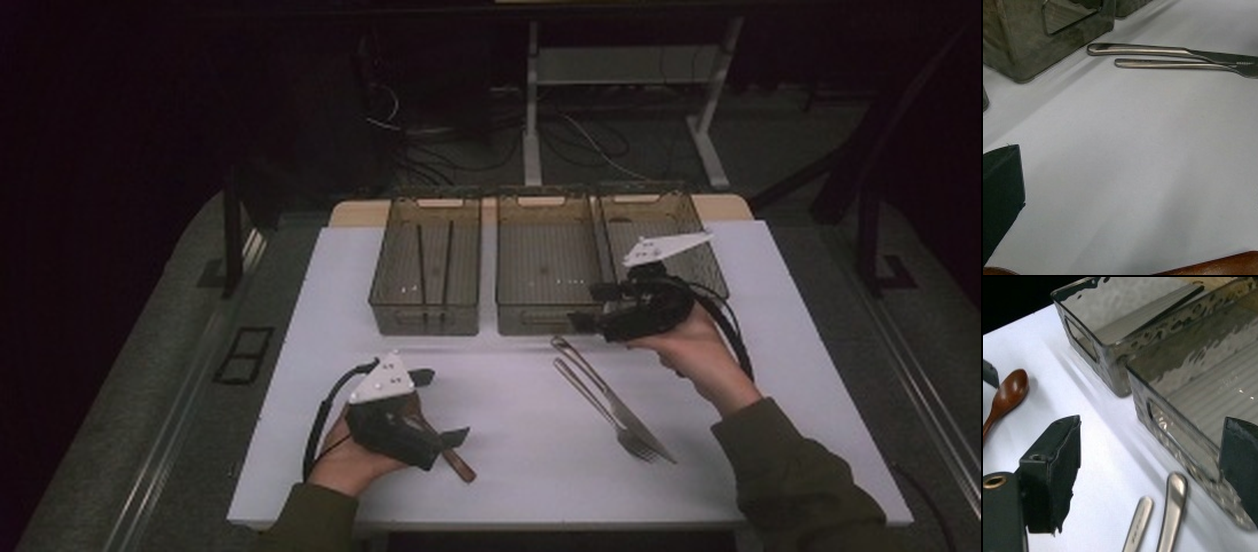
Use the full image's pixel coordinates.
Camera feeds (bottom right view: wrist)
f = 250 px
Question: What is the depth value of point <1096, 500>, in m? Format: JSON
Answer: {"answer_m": 0.222}

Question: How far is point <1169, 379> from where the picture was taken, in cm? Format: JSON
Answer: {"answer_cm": 26.7}

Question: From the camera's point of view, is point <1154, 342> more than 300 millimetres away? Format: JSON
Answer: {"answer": false}

